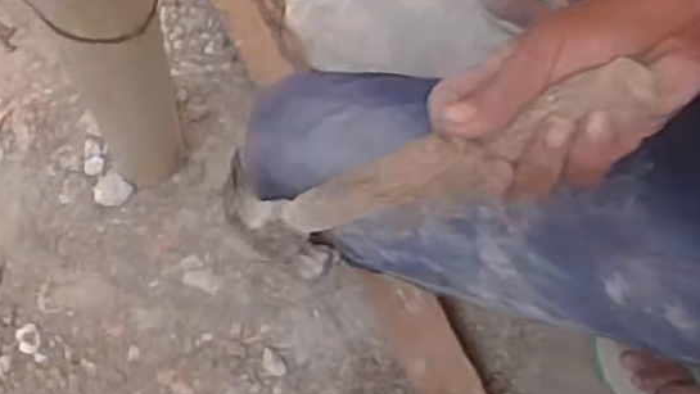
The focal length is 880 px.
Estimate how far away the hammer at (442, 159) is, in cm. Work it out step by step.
Edge pixels: (233, 215), (653, 103)
Physical size across the line of sight ≈ 26.4 cm
Size in the image = √((653 − 233)² + (215 − 103)²) = 435 px
Distance from the camera = focal length × physical size / size in the image = 880 × 26.4 / 435 = 53.4 cm
